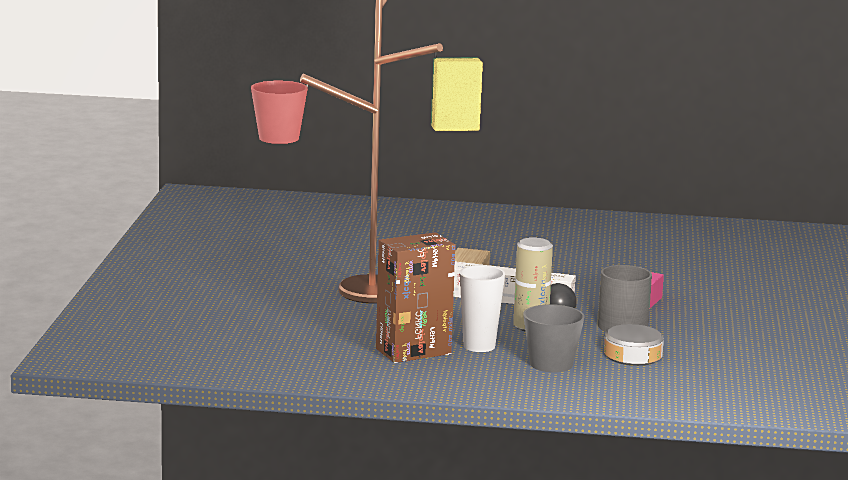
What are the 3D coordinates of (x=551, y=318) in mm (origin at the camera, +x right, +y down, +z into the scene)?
(184, 113, 2982)

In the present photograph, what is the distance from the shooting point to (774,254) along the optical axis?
3.477 m

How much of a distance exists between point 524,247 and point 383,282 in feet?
0.769

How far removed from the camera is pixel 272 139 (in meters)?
3.086

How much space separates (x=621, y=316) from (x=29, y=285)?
3057 mm

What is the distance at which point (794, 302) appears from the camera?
10.662 ft

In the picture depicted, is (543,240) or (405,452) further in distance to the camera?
(405,452)

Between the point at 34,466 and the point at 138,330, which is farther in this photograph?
the point at 34,466

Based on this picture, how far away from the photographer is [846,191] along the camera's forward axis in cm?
362.9

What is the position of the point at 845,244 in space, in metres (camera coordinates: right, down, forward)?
(0.722, 0.008, 3.541)

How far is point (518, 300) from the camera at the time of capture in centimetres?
307.9

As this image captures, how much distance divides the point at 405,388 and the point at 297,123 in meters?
0.473

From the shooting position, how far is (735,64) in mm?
3581

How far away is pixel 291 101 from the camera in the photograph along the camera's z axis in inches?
120.59

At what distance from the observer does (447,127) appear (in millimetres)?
3024

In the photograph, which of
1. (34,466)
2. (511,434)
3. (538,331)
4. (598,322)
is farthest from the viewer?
(34,466)

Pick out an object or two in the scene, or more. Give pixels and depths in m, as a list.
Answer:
- mug [624, 296]: 3.067 m
- sponge [456, 93]: 3.011 m

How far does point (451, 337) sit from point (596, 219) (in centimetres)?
72.5
